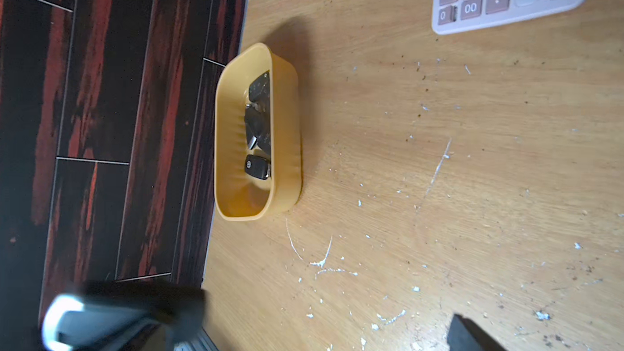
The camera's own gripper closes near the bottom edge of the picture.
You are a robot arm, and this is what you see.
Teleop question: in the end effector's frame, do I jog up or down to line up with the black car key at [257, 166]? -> Down
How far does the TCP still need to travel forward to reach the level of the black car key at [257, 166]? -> Approx. 39.0 centimetres
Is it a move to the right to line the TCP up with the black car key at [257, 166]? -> Nope
